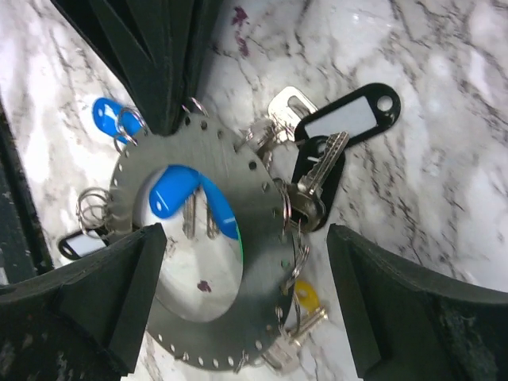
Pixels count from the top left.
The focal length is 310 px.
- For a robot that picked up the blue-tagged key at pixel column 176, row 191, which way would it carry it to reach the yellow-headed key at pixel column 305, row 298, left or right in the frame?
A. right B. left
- A. right
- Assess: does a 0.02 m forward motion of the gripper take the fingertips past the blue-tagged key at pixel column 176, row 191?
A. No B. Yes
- A. No
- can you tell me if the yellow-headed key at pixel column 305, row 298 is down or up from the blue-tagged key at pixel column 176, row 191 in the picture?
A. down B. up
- A. down
